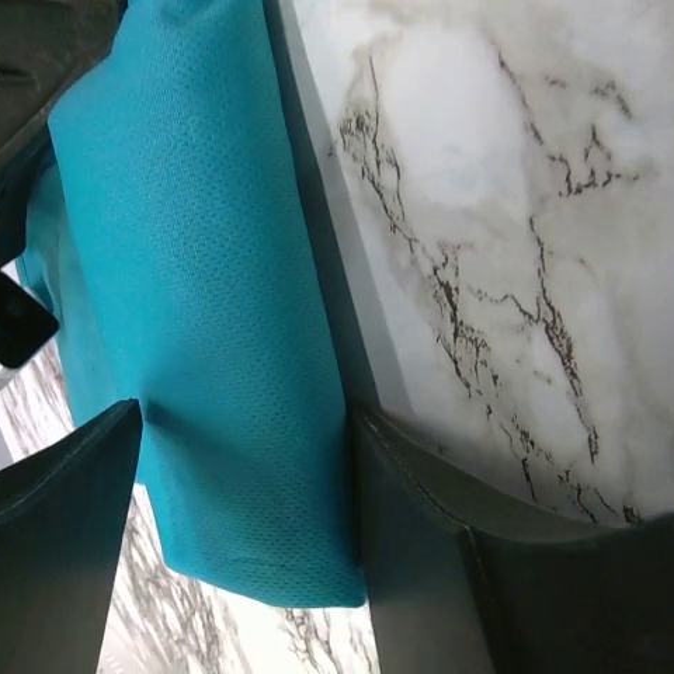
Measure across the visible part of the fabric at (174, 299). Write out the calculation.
Real size ≈ 14.8 cm
Endpoints: (119, 33), (236, 591)
Size in the image = √((236 − 119)² + (591 − 33)²) = 570 px
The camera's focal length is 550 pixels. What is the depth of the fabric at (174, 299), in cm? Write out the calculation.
Distance = focal length × real size ÷ size in the image = 550 × 14.8 ÷ 570 = 14.3 cm
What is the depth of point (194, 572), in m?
0.16
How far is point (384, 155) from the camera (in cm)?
11.7
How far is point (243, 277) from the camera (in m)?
0.13
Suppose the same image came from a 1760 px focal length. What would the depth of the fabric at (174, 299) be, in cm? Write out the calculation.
Distance = focal length × real size ÷ size in the image = 1760 × 14.8 ÷ 570 = 45.7 cm
